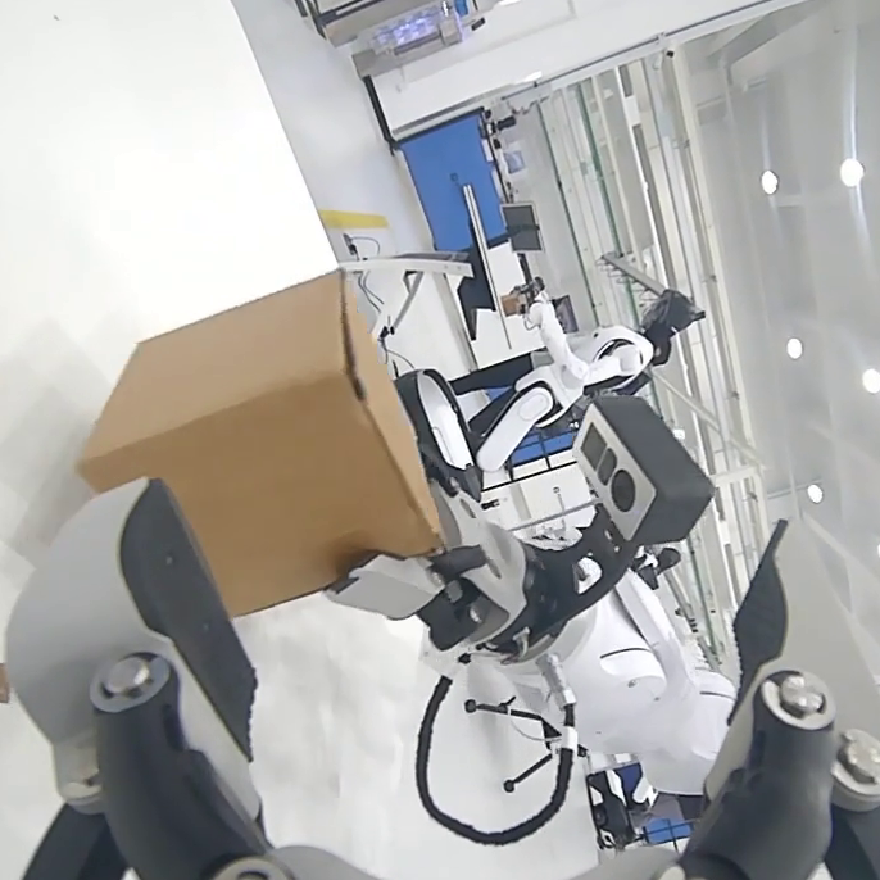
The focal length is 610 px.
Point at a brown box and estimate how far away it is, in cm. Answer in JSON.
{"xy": [268, 414], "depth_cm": 17.8}
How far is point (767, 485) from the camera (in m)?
6.066
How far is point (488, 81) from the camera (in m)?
4.580
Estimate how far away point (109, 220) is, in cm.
28.2
